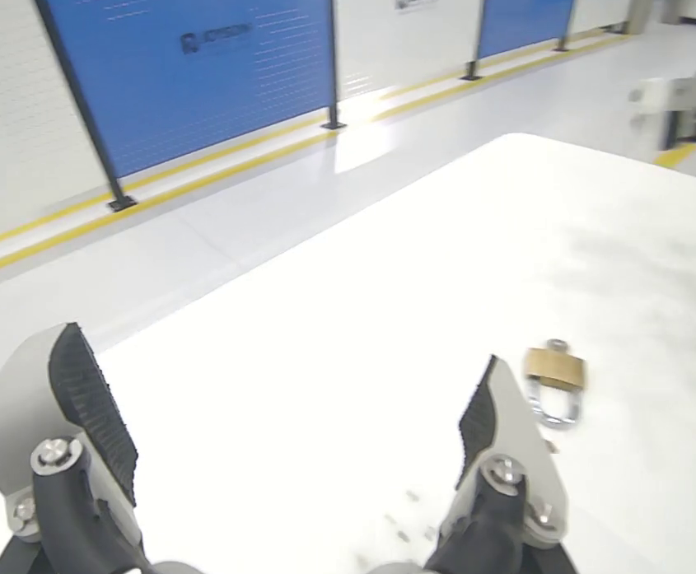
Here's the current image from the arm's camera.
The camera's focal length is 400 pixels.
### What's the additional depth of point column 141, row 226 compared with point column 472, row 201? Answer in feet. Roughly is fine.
4 ft more distance.

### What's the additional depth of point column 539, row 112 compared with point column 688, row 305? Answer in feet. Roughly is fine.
8 ft more distance.

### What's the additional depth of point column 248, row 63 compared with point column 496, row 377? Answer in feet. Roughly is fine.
7 ft more distance.

